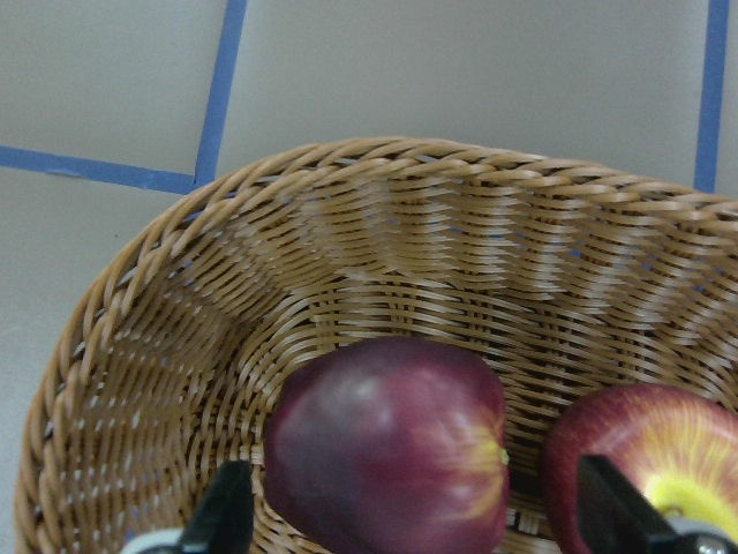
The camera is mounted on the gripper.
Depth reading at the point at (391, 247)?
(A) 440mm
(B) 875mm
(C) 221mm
(C) 221mm
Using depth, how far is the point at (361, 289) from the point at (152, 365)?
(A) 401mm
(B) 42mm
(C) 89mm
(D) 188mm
(C) 89mm
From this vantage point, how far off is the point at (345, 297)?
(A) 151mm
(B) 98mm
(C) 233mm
(C) 233mm
